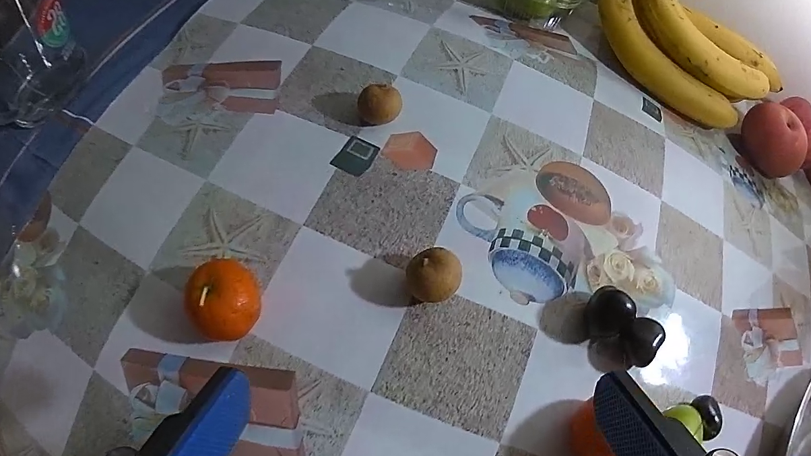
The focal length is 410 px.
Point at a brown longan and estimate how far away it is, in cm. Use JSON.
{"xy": [434, 275], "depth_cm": 18.7}
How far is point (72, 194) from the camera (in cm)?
19.4
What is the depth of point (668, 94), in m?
0.289
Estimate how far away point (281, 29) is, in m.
0.264
